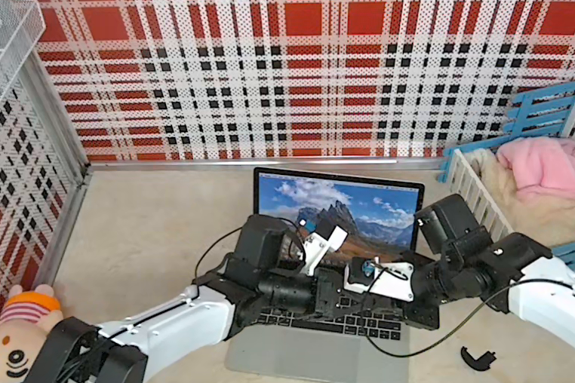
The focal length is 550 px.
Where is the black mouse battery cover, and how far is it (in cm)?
(482, 363), 93.7 cm
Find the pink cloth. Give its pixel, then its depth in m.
(561, 167), 1.026 m
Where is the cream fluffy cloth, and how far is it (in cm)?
(556, 222), 102.6 cm
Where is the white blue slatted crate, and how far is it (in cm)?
(563, 168), 102.5 cm
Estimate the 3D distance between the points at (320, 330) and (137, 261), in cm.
37.9
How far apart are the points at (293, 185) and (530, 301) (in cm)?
49.8
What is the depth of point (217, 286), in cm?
68.2
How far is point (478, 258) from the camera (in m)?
0.611
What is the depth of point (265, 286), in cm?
75.3
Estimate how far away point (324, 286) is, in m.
0.761
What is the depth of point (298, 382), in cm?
91.8
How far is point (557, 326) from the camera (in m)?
0.553
